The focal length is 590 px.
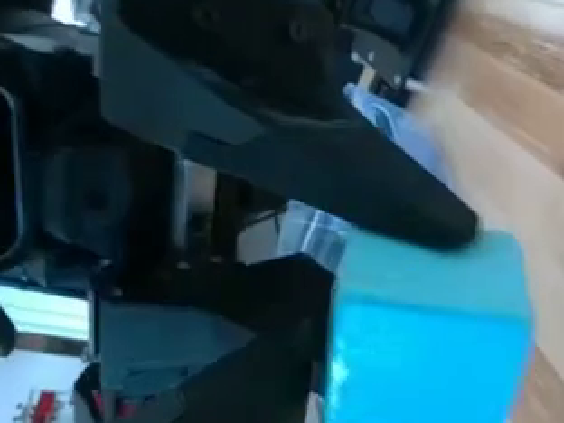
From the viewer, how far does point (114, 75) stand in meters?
0.13

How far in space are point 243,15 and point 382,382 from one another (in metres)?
0.09

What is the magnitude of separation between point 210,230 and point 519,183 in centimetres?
28.0

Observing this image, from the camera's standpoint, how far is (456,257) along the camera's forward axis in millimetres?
101

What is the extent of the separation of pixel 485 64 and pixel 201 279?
387mm

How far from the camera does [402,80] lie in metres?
0.58

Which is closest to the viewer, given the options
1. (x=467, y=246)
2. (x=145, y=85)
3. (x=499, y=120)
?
(x=467, y=246)

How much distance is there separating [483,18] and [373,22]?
0.400 ft

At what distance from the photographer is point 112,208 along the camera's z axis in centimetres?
15.7

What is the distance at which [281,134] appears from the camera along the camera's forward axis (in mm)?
114

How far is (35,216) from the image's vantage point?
0.16 m

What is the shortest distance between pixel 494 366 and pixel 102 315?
96mm

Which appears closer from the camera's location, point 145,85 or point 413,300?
point 413,300

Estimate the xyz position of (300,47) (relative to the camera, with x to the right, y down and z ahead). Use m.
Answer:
(0.005, -0.039, 0.145)

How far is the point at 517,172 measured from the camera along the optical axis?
0.38 m

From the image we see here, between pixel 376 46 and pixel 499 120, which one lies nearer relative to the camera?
pixel 499 120

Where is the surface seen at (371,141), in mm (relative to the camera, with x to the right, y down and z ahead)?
(18, -14, 116)

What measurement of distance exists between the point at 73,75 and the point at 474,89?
1.276 feet

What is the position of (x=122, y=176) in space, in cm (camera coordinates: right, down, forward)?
(-3.8, -0.8, 15.5)

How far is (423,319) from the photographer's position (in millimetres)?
89

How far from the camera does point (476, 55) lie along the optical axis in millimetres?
485

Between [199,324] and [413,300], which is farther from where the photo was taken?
[199,324]

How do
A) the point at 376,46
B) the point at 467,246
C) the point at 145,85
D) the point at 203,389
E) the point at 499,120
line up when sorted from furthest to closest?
the point at 376,46
the point at 499,120
the point at 145,85
the point at 467,246
the point at 203,389
